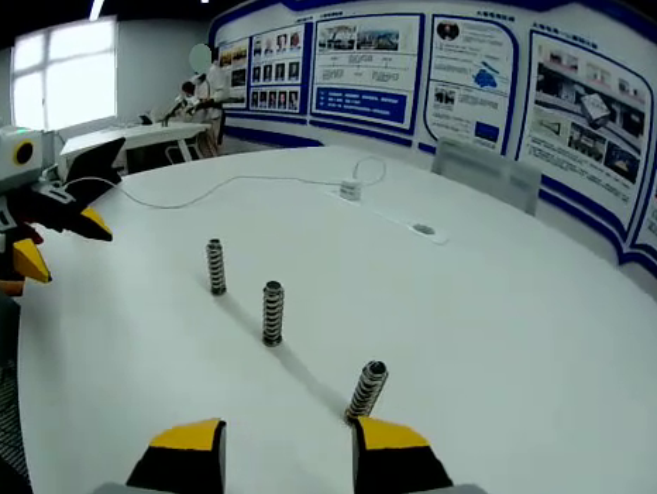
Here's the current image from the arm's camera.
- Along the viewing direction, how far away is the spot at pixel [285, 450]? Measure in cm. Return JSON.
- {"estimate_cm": 15.4}
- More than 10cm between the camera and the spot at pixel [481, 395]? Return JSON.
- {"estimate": true}
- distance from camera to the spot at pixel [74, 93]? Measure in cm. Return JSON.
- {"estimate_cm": 261.2}
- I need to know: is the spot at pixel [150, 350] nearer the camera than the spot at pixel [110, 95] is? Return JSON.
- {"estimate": true}
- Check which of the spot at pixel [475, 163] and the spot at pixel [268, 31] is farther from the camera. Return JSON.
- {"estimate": "spot at pixel [268, 31]"}
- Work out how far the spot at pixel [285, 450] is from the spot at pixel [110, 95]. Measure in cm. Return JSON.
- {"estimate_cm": 485.6}
